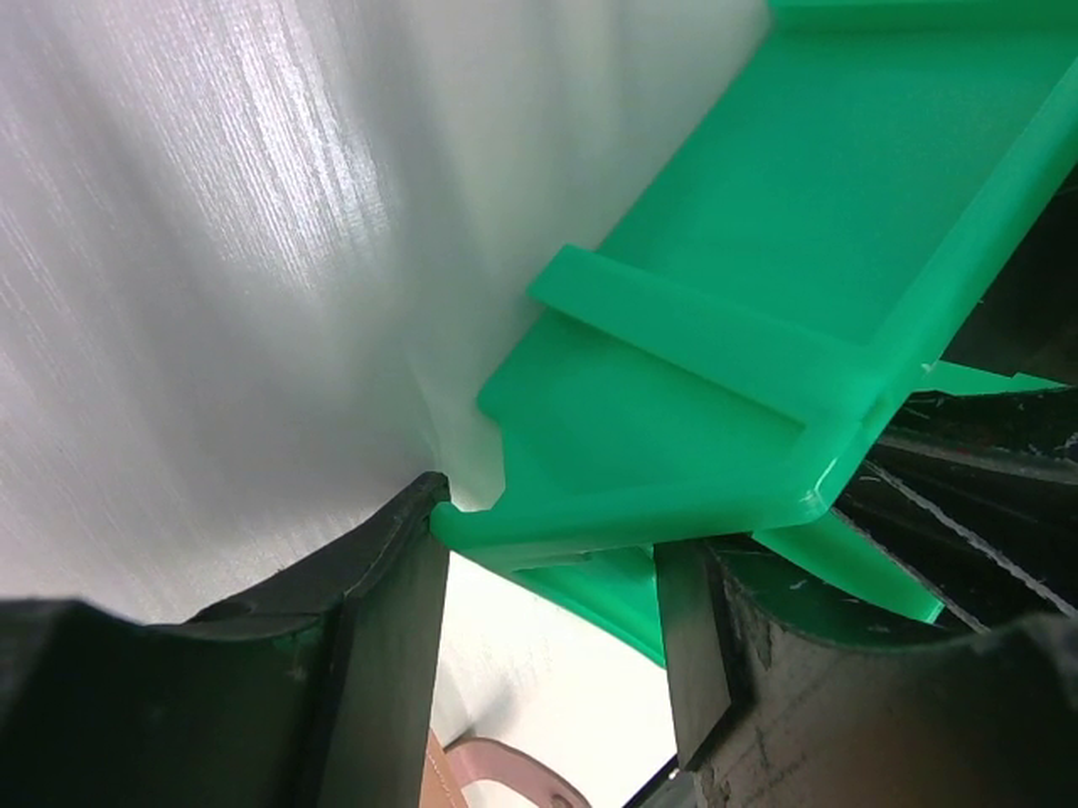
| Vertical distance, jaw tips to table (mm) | 19 |
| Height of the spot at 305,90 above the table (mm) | 0 |
